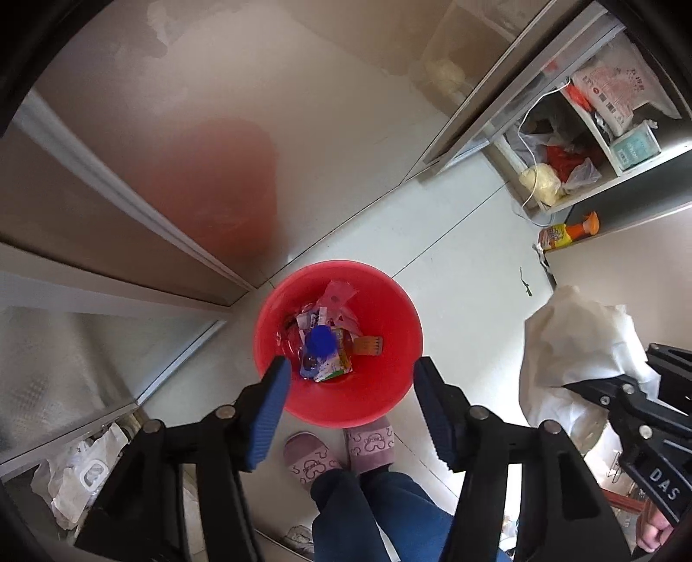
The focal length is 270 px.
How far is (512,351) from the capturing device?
58.9 cm

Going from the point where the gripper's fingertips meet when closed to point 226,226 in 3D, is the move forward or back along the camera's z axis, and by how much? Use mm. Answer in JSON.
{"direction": "forward", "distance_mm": 73}

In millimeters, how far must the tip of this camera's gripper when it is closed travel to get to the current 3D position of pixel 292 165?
155

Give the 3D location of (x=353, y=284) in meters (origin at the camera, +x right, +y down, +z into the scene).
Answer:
(0.006, -0.008, 0.383)

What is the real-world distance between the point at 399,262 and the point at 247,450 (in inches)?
20.61

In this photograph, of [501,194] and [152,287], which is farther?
[501,194]

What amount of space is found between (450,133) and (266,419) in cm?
47.4

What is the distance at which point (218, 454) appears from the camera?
0.05 m

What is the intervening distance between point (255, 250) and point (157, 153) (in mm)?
243

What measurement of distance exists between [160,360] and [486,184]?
874 millimetres

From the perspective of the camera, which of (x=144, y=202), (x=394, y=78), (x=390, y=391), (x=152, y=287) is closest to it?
(x=144, y=202)

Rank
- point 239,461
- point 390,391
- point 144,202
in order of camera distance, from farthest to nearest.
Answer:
point 390,391, point 144,202, point 239,461

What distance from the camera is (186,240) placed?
0.17m

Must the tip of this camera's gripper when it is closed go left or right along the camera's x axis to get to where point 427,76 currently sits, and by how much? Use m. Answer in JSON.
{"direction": "right", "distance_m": 0.067}

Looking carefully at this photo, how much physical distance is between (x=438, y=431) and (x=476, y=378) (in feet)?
1.91

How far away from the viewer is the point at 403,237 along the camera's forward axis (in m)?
0.57

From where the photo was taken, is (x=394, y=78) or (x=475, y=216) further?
(x=475, y=216)

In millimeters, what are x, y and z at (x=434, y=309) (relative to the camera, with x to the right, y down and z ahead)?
(187, 41, 560)

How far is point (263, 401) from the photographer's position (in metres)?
0.08

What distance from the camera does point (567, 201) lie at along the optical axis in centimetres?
52.0

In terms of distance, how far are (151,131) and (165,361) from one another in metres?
0.43

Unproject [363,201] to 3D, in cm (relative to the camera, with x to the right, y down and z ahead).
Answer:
(2.5, -16.7, 47.5)

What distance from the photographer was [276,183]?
0.20 m

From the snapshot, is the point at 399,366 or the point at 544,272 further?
the point at 544,272

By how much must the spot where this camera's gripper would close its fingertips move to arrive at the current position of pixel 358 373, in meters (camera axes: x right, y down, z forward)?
(0.016, 0.112, 0.322)

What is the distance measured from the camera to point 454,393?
0.278ft

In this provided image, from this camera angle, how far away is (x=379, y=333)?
430mm
